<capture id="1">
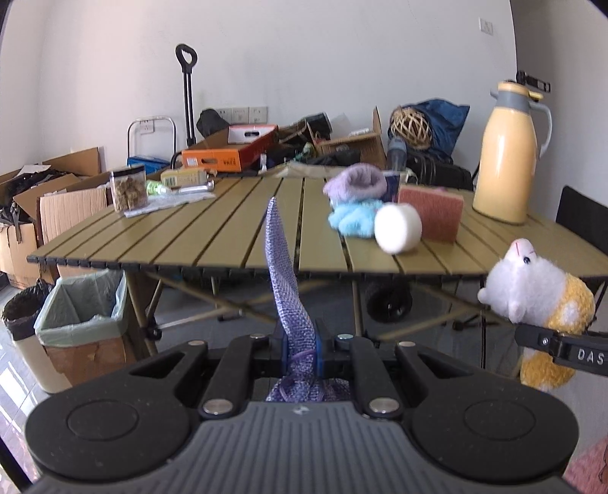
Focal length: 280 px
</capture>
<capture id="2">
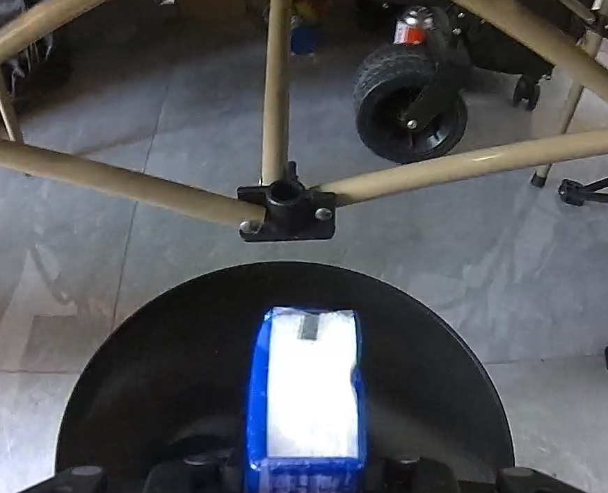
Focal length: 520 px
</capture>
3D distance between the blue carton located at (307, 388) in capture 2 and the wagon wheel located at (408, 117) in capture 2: 26 inches
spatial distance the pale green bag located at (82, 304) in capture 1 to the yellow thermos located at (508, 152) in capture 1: 42 inches
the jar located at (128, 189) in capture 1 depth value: 20 inches
